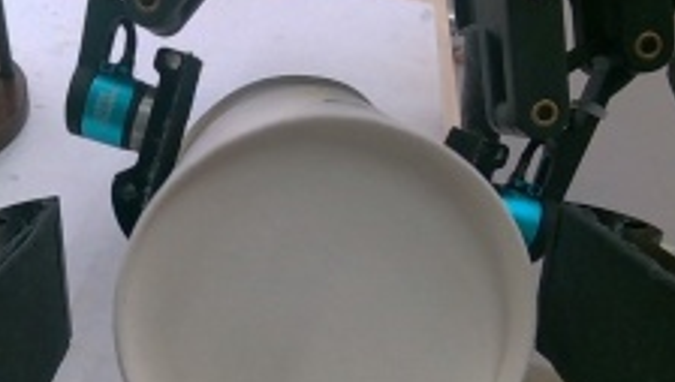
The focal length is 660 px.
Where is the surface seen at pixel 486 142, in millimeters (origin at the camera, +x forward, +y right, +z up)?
(147, 31, 10)

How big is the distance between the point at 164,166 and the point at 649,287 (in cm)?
9.0

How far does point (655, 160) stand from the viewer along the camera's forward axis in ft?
5.468

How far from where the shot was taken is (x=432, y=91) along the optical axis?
15.61 inches

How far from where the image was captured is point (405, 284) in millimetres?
74

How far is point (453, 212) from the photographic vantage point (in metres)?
0.072

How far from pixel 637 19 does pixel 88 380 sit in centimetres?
18.2

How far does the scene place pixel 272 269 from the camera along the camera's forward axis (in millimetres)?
71

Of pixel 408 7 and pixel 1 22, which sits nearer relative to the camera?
pixel 1 22

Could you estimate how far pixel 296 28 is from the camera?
1.385 feet

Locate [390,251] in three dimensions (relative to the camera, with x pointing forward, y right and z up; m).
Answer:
(0.073, 0.005, -0.007)

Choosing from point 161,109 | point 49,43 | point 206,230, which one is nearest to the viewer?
point 206,230

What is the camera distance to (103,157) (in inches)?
11.41

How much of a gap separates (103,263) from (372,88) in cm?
19.8

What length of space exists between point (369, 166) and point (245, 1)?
393 mm

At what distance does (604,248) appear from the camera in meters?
0.095

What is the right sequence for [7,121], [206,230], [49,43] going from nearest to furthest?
[206,230] < [7,121] < [49,43]

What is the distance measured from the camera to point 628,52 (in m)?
0.141

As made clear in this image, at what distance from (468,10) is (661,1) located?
3.7 centimetres

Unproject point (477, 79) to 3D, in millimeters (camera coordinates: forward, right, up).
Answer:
(151, 30, 24)

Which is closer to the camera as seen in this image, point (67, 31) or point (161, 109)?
point (161, 109)

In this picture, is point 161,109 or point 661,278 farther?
point 161,109
